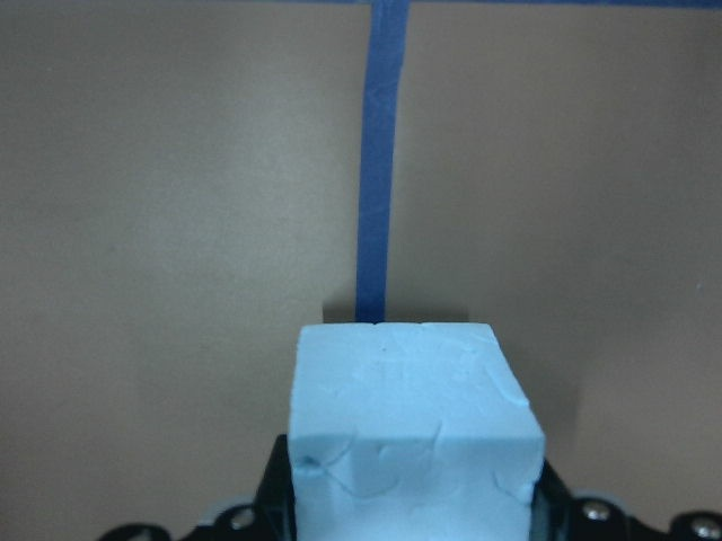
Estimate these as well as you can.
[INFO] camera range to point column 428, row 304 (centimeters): 18
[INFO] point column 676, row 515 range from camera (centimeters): 19
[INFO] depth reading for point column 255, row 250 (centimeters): 18
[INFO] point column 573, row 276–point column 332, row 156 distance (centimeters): 9
